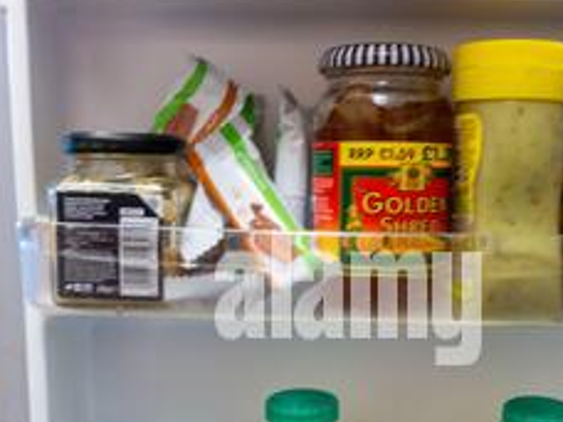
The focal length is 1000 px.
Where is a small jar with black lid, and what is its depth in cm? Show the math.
Pixel: (119, 215)
Edge pixels: (100, 302), (139, 134)
Size in the image = sqrt((139 - 100)^2 + (302 - 134)^2) = 172 px
Actual size ≈ 9.5 cm
Depth = focal length * actual size / size in the image = 1000 * 9.5 / 172 = 55.2 cm
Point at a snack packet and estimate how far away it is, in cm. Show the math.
Pixel: (233, 176)
Edge pixels: (188, 75), (280, 282)
Size in the image = sqrt((280 - 188)^2 + (282 - 75)^2) = 227 px
Actual size ≈ 13.6 cm
Depth = focal length * actual size / size in the image = 1000 * 13.6 / 227 = 59.9 cm
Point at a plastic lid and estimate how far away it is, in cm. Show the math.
Pixel: (386, 57)
Edge pixels: (322, 57), (448, 60)
Size in the image = sqrt((448 - 322)^2 + (60 - 57)^2) = 126 px
Actual size ≈ 7.1 cm
Depth = focal length * actual size / size in the image = 1000 * 7.1 / 126 = 56.3 cm
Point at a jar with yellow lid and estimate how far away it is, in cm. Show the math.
Pixel: (512, 169)
Edge pixels: (509, 40), (517, 317)
Size in the image = sqrt((517 - 509)^2 + (317 - 40)^2) = 277 px
Actual size ≈ 15.6 cm
Depth = focal length * actual size / size in the image = 1000 * 15.6 / 277 = 56.3 cm
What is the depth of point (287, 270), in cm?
56.5
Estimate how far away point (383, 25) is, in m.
0.650
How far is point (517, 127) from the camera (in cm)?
55.4
